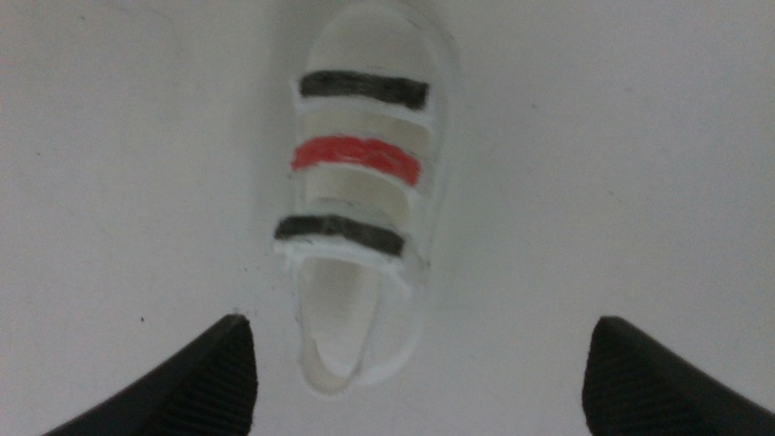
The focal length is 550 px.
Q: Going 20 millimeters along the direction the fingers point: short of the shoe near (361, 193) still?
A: yes
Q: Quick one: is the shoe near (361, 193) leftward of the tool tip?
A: yes
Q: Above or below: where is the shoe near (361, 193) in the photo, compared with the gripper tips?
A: above
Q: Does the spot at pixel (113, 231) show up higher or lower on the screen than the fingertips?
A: higher
